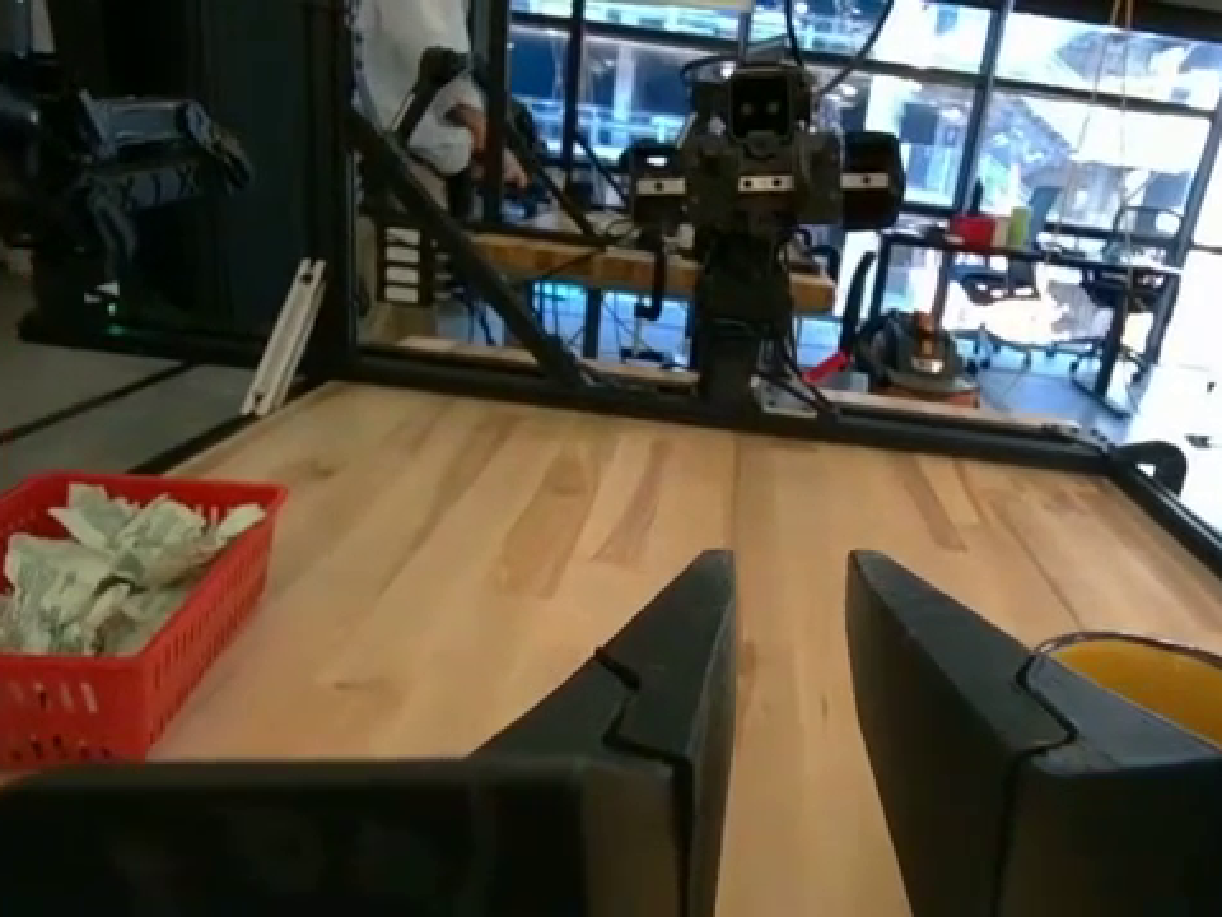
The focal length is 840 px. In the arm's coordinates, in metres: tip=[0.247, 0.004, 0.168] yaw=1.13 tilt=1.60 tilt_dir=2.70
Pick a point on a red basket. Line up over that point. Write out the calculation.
Red basket: at (19, 711)
Where the gripper would land: below the image
Offset right in the image ~ -0.239 m
Offset up in the image ~ 0.137 m
Image right, in the arm's axes = (cos(yaw), sin(yaw)) = (cos(1.13), sin(1.13)) = (0.427, 0.904)
Image up, in the arm's axes = (-sin(yaw), cos(yaw)) = (-0.904, 0.427)
Move = offset right * image right + offset up * image up = -0.239 * (0.427, 0.904) + 0.137 * (-0.904, 0.427) = (-0.226, -0.158) m
New position = tip + move = (0.247, 0.004) + (-0.226, -0.158) = (0.021, -0.154) m
Length of the move = sqrt((-0.226)**2 + (-0.158)**2) = 0.276 m
Lined up already (within 0.02 m)? 0.276 >= 0.02, so no
